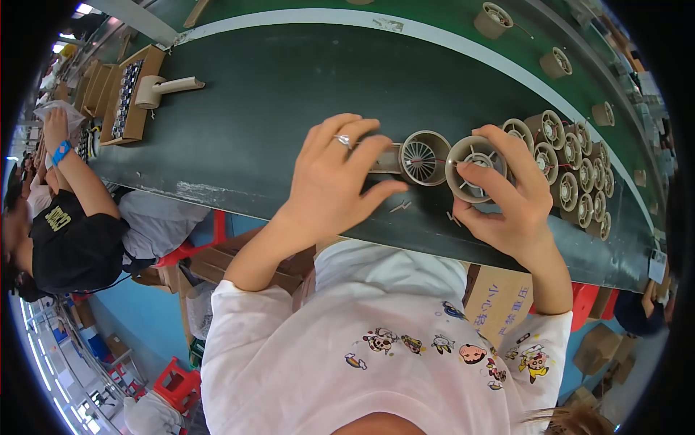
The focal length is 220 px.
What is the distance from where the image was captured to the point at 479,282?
60.5 centimetres

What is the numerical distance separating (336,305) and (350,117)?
23.0cm

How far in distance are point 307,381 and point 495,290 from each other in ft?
2.334

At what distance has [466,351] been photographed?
0.197 m

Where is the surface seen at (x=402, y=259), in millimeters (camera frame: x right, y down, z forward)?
(107, 60, 391)

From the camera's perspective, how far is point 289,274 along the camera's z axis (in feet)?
2.106

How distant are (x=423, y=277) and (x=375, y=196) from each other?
0.236 meters

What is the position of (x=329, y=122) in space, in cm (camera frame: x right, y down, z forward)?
(-1.2, -9.3, 18.5)

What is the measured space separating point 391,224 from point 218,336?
0.845 feet

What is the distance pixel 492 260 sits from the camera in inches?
10.54

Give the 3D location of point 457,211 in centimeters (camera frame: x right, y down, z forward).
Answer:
(10.2, -1.4, 18.1)

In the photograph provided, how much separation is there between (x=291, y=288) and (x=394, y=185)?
1.501 feet

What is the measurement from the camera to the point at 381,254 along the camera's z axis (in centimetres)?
41.6

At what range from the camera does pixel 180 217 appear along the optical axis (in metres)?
0.608

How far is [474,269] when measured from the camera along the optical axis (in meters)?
0.610

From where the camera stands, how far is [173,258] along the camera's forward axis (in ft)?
2.303

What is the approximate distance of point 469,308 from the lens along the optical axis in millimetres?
622
